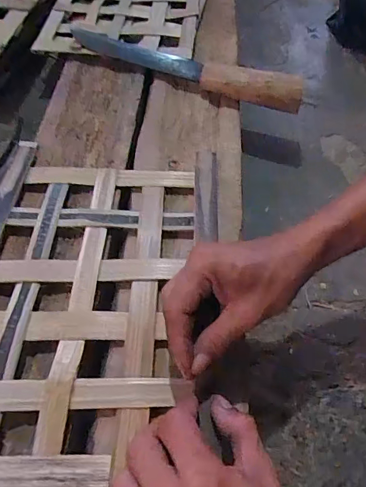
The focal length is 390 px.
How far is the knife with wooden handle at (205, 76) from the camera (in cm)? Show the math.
Edges: (77, 42), (302, 94)
True span ≈ 30.7 cm
Span in pixels = √((302 − 77)² + (94 − 42)²) = 231 px
Distance = focal length × true span ÷ span in pixels = 390 × 30.7 ÷ 231 = 51.8 cm
